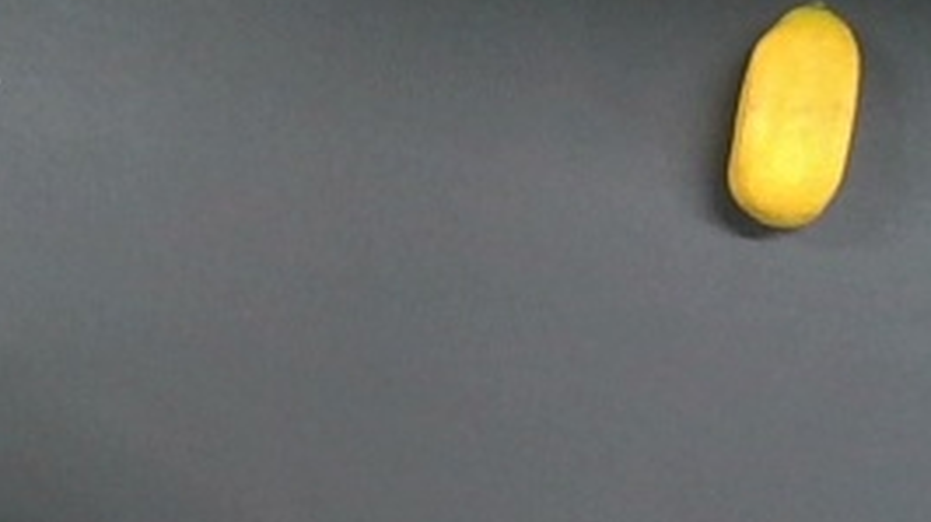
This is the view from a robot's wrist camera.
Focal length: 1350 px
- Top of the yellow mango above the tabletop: 5.1 centimetres.
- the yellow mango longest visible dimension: 8.9 centimetres.
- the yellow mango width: 4.5 centimetres.
